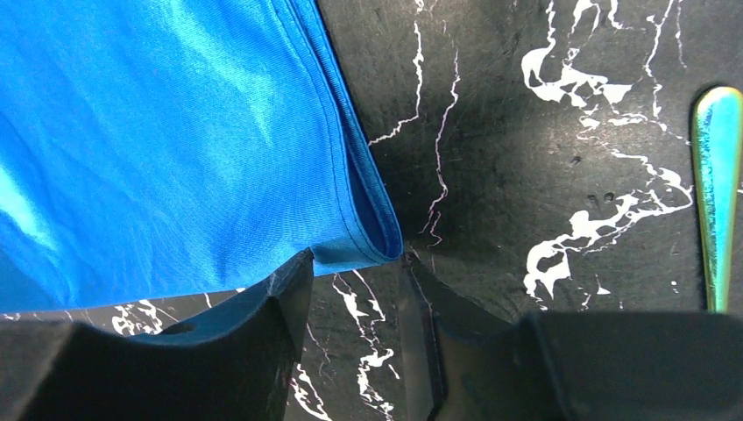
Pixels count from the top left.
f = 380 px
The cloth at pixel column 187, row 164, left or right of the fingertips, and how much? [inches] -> Left by 3.0 in.
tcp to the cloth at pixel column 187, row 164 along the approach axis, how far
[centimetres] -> 4.8 cm.
